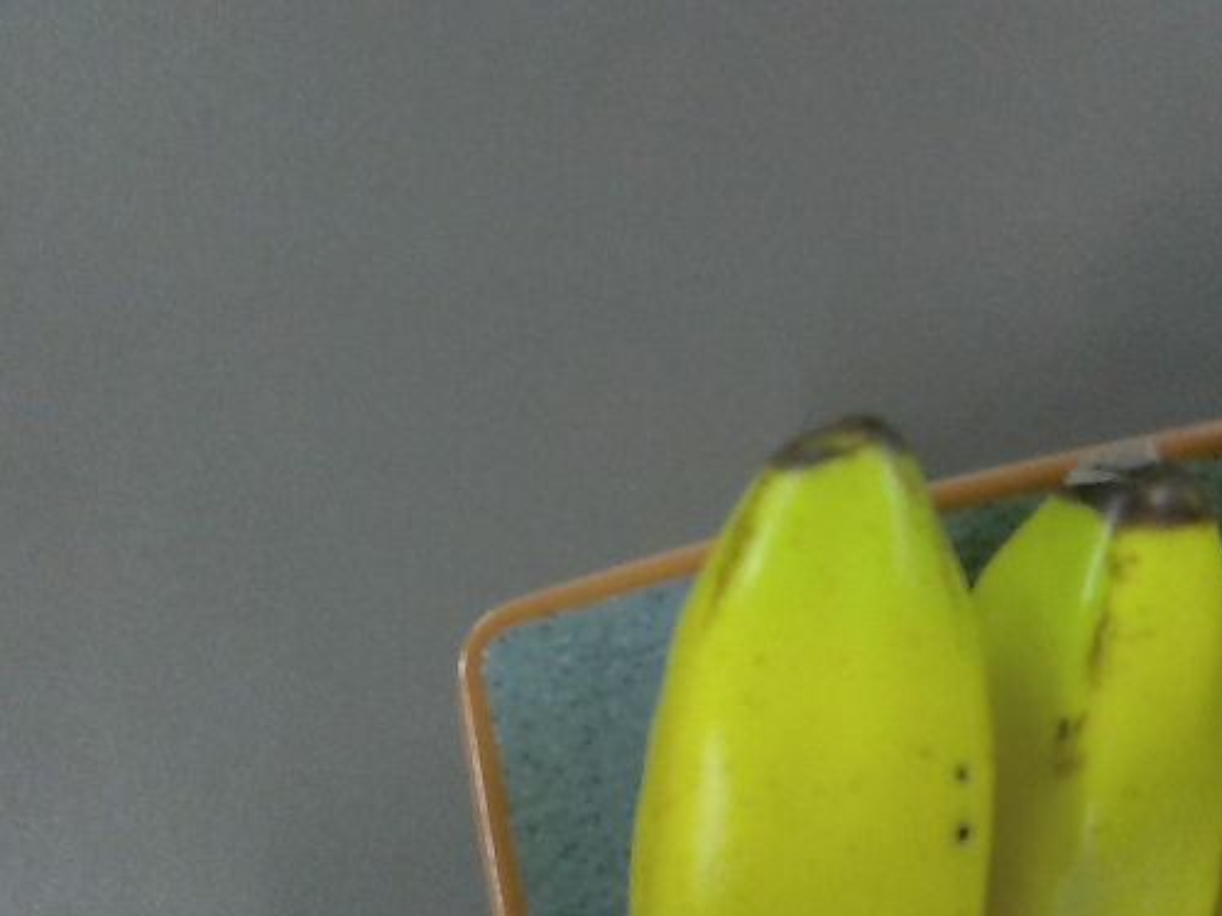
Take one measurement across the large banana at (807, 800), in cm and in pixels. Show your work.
True size ~ 3.2 cm
Edges: (643, 791), (988, 810)
Size in pixels = sqrt((988 - 643)**2 + (810 - 791)**2) = 346 px
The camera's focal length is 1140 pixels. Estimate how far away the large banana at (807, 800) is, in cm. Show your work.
Depth = focal length * true size / size in pixels = 1140 * 3.2 / 346 = 10.5 cm
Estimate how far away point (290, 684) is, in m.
0.219
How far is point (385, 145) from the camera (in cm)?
21.3
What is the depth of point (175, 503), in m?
0.218
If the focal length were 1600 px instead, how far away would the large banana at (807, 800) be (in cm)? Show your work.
Depth = focal length * true size / size in pixels = 1600 * 3.2 / 346 = 14.8 cm
